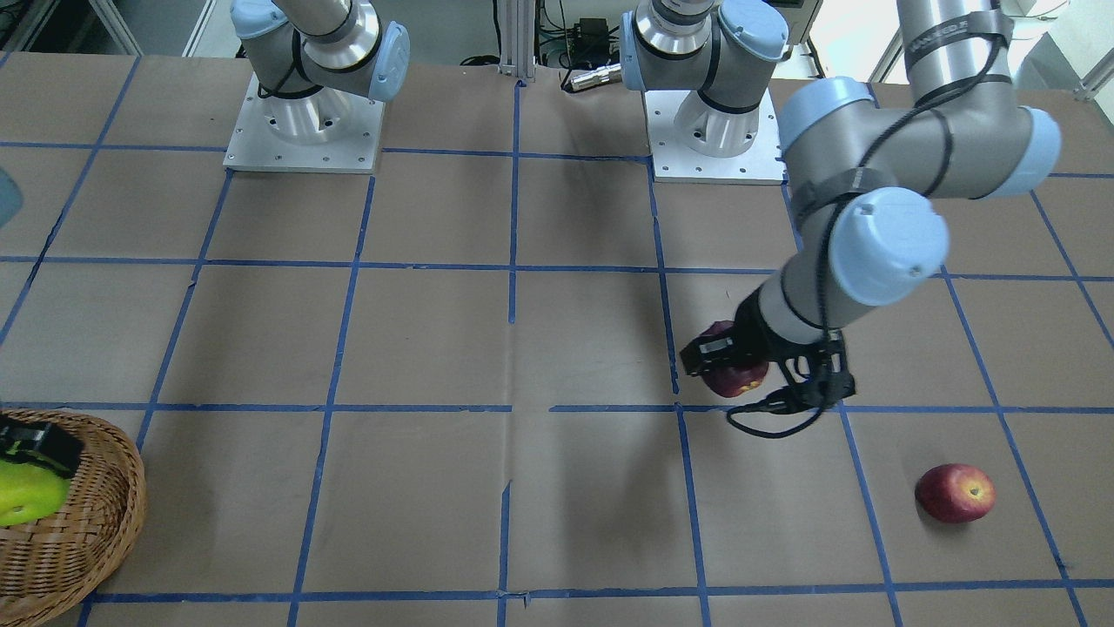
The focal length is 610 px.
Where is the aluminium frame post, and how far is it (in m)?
(516, 17), 1.090 m
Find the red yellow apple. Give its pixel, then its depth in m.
(947, 491), 0.766 m
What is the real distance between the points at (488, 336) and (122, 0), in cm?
268.7
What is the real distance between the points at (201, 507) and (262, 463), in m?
0.084
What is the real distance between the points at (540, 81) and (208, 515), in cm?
92.0
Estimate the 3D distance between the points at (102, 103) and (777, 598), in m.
1.373
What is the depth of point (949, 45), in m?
0.504
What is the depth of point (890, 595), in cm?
75.4
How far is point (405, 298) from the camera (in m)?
0.936
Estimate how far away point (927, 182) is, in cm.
49.4
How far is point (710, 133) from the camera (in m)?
1.066
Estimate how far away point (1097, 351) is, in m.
0.943
